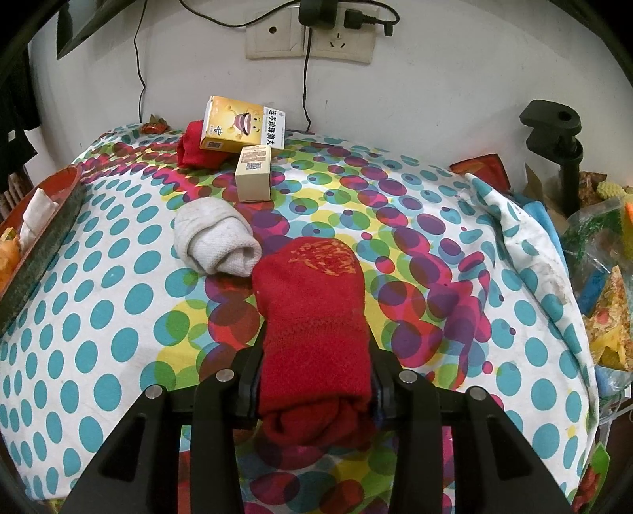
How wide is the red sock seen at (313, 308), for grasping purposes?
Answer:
3.8 cm
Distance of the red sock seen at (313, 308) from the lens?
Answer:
8.9 cm
